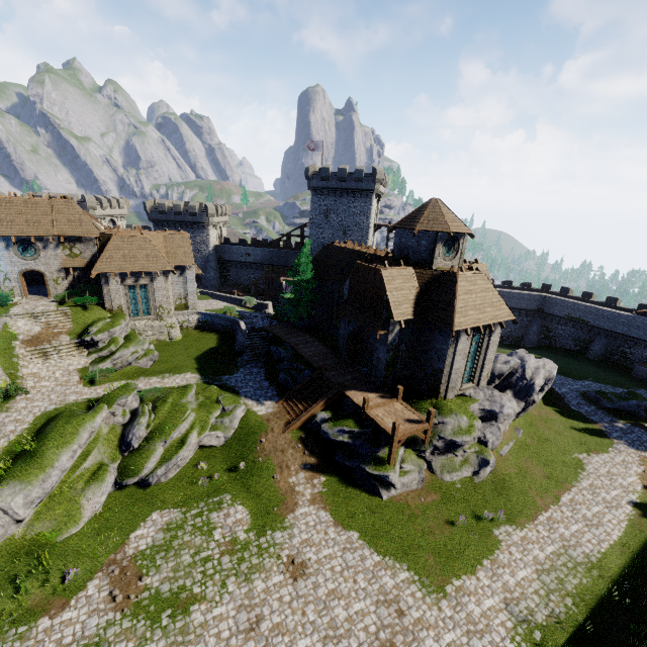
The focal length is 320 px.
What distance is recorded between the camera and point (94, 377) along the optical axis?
26141mm

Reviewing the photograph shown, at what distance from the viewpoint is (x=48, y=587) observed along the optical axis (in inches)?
569

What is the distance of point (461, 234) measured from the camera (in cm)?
2491

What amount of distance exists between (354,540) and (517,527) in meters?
9.81

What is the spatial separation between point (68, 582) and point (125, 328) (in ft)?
69.5

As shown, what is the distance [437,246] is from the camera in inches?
939

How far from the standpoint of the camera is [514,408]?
24.3 m

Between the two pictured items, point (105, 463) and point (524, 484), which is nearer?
point (105, 463)

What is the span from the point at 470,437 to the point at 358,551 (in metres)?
10.1

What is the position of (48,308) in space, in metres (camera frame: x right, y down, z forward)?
(-25.48, -1.36, 29.92)

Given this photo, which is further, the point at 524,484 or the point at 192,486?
the point at 524,484

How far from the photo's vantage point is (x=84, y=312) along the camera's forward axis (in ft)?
101

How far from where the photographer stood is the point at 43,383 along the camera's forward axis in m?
24.8

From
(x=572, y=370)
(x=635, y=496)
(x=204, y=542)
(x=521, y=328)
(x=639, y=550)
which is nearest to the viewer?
(x=204, y=542)

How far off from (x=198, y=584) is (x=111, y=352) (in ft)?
66.8

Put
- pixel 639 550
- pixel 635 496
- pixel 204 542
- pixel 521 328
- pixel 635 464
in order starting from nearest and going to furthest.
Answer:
pixel 204 542 < pixel 639 550 < pixel 635 496 < pixel 635 464 < pixel 521 328

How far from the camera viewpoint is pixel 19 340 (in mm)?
26469

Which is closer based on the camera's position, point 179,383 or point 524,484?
point 524,484

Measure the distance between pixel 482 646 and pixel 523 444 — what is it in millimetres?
14633

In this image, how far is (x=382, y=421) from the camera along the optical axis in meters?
21.3

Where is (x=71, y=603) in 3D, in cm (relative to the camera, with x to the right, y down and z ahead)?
(-1103, 1222, 1414)

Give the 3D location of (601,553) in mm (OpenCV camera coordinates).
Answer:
(15333, 12708, 17875)

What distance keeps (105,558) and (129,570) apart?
1.50 meters
